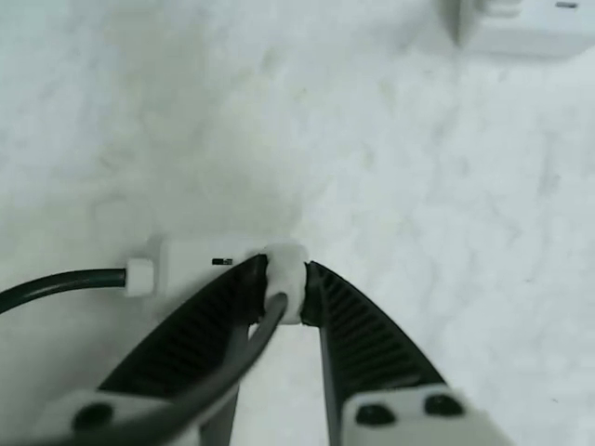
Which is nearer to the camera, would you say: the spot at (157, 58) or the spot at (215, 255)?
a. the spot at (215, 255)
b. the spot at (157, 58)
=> a
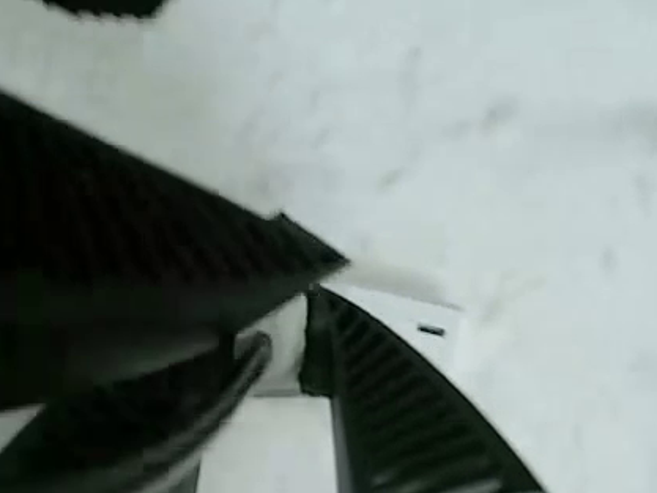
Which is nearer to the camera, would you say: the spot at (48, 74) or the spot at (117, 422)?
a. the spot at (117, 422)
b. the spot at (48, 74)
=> a
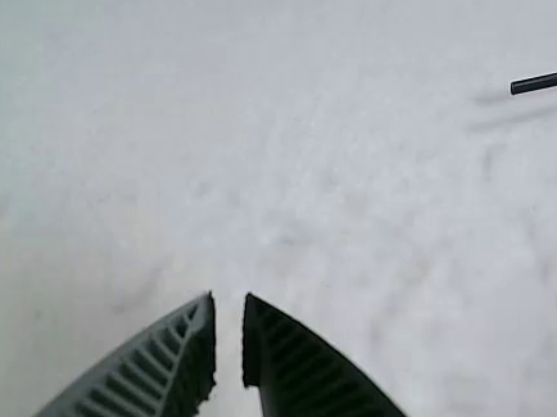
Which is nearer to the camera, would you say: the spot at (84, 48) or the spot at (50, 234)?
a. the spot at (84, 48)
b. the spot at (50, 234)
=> b
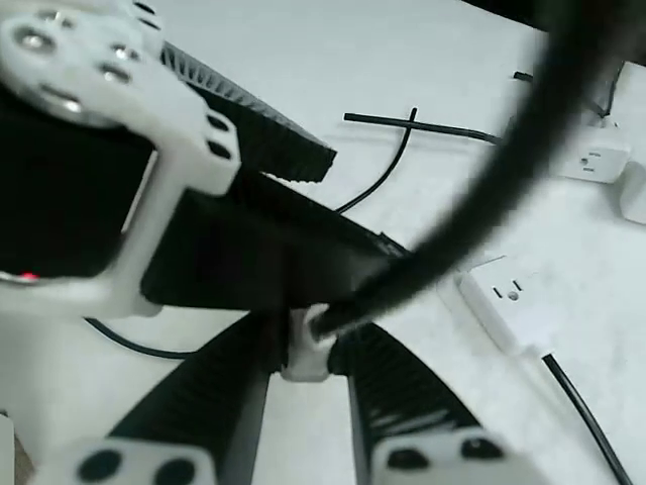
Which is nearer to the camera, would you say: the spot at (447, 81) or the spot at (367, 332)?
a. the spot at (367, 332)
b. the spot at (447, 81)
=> a
